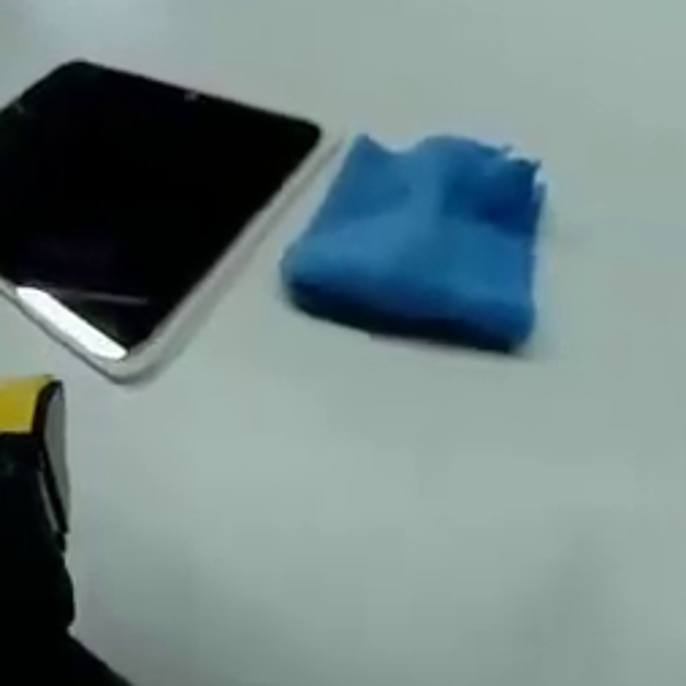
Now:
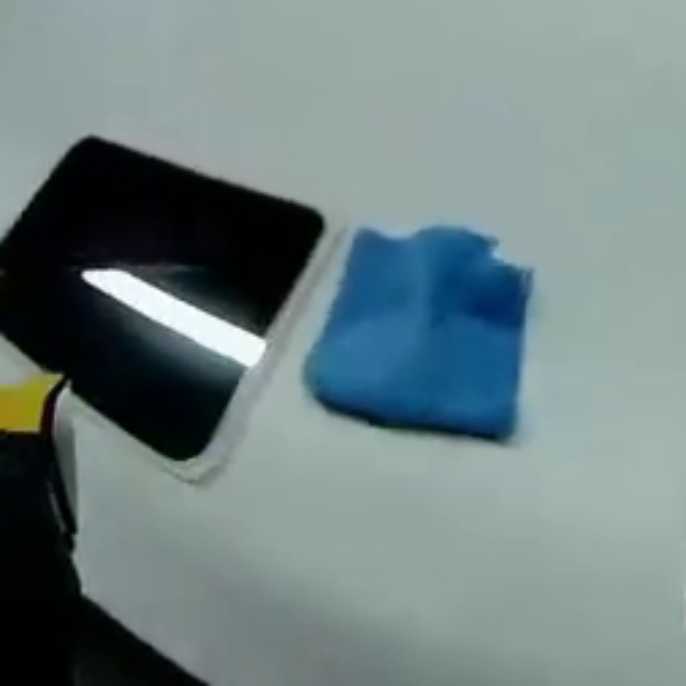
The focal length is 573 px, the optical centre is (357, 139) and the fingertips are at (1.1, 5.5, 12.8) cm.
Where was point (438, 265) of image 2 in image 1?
[444, 167]
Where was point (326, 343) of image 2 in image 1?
[312, 235]
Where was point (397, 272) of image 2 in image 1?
[397, 174]
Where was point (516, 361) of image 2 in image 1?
[530, 269]
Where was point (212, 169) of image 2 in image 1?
[205, 89]
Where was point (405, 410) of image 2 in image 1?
[405, 300]
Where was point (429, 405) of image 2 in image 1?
[435, 294]
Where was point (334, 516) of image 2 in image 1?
[306, 432]
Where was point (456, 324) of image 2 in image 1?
[463, 226]
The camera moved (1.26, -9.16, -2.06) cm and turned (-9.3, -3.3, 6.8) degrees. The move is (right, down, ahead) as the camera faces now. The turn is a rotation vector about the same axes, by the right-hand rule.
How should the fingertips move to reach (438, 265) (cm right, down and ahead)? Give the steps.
Same point in image 1: (444, 167)
Lens distortion: small
With the camera's turn undone = (444, 167) rotated by (9.3, 3.3, -6.8) degrees = (476, 61)
Disparity in y = 61 - 265 = -204 px
Pixels from centre = 61 - 139 = -78 px
Depth = (focal length × move down - pixels from centre × move ahead) / disparity = (573 × (-9.16) - (-78) × (-2.06)) / (-204) = (-5248.68 - 160.68) / (-204) = -5409.36 / (-204) = 26.5 cm
Right of the camera ≈ 3.8 cm
Down from the camera ≈ 6.0 cm
Offset = (right, down, depth) - fingertips = (3.8, 6.0, 26.5) - (1.1, 5.5, 12.8) = (2.7, 0.5, 13.7) cm
Between the fingers? no
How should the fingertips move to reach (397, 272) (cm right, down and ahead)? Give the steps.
Same point in image 1: (397, 174)
Lens distortion: small
With the camera's turn undone = (397, 174) rotated by (9.3, 3.3, -6.8) degrees = (429, 74)
Disparity in y = 74 - 272 = -198 px
Pixels from centre = 74 - 139 = -65 px
Depth = (focal length × move down - pixels from centre × move ahead) / disparity = (573 × (-9.16) - (-65) × (-2.06)) / (-198) = (-5248.68 - 133.9) / (-198) = -5382.58 / (-198) = 27.2 cm
Right of the camera ≈ 1.9 cm
Down from the camera ≈ 6.5 cm
Offset = (right, down, depth) - fingertips = (1.9, 6.5, 27.2) - (1.1, 5.5, 12.8) = (0.8, 1.0, 14.4) cm
Between the fingers? no
